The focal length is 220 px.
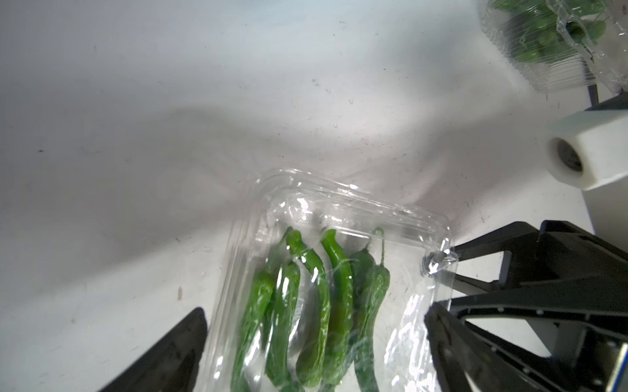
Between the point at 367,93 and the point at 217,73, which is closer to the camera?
the point at 217,73

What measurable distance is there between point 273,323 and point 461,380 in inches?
3.69

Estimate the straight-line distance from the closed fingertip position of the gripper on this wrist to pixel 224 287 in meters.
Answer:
0.079

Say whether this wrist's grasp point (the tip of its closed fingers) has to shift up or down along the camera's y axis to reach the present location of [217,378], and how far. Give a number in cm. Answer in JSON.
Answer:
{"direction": "down", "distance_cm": 6.6}

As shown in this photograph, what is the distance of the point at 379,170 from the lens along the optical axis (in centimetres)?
18.6

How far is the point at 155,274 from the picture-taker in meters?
0.131

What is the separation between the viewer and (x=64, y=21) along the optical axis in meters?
0.113

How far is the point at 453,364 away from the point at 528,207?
0.962 ft

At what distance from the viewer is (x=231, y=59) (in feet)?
0.464

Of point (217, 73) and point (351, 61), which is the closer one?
point (217, 73)

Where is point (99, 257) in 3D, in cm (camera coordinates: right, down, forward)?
(-11.8, 3.4, 12.1)

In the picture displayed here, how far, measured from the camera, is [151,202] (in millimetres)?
129

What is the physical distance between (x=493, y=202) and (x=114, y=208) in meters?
0.336

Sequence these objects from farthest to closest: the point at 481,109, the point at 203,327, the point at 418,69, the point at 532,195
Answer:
the point at 532,195 > the point at 481,109 > the point at 418,69 > the point at 203,327

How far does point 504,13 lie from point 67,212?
1.352 feet

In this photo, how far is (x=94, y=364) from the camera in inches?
4.83

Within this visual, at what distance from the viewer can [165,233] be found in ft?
0.433

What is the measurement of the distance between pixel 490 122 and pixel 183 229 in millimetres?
307

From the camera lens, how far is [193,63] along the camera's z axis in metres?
0.134

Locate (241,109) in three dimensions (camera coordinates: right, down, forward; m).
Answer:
(-0.047, -0.051, 0.145)

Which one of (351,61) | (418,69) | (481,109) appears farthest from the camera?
(481,109)

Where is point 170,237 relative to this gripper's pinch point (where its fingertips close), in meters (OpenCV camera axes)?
(-0.086, -0.025, 0.038)

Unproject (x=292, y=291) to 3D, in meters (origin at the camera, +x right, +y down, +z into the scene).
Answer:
(-0.012, 0.055, 0.131)

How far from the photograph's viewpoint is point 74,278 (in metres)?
0.118

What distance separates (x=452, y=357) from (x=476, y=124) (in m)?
0.229

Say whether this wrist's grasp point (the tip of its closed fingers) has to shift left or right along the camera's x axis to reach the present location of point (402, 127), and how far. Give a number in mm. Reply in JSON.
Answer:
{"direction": "right", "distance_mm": 79}

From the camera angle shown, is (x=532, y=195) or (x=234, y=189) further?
(x=532, y=195)
